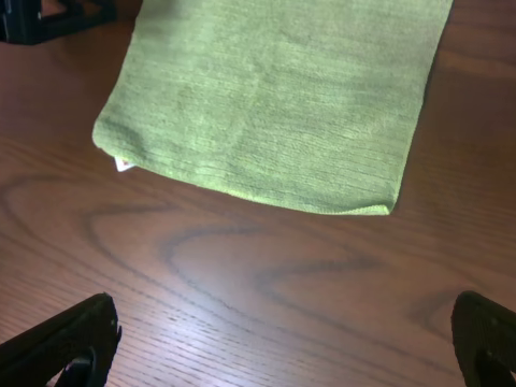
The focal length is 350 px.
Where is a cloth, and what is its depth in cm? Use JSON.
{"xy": [262, 108], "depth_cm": 33.3}
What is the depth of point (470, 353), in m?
0.087
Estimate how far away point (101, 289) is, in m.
0.341
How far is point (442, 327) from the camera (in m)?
0.284
